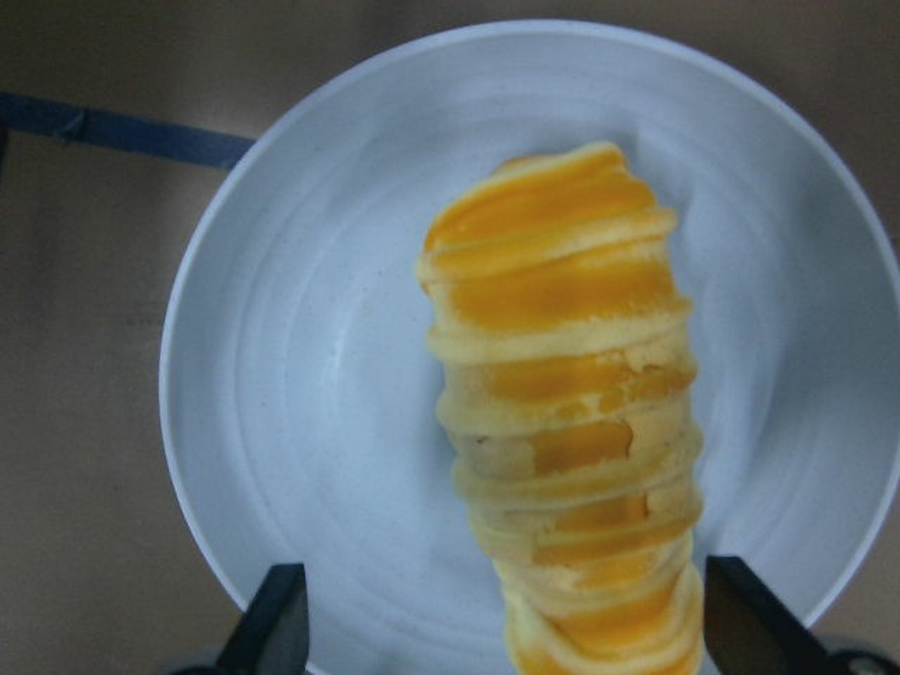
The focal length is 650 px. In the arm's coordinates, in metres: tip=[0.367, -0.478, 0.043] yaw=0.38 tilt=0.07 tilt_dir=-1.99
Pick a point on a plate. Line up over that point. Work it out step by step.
Plate: at (311, 453)
Spot straight below the gripper: (500, 562)
Offset right in the image ≈ -0.058 m
Offset up in the image ≈ 0.017 m
Image right, in the arm's axes = (cos(yaw), sin(yaw)) = (cos(0.38), sin(0.38)) = (0.929, 0.371)
Image up, in the arm's axes = (-sin(yaw), cos(yaw)) = (-0.371, 0.929)
Move = offset right × image right + offset up × image up = -0.058 × (0.929, 0.371) + 0.017 × (-0.371, 0.929) = (-0.060, -0.006) m
Target = tip + move = (0.367, -0.478) + (-0.060, -0.006) = (0.307, -0.484) m
Length of the move = √((-0.060)² + (-0.006)²) = 0.060 m
Already lined up (within 0.02 m)? 0.060 ≥ 0.02, so no
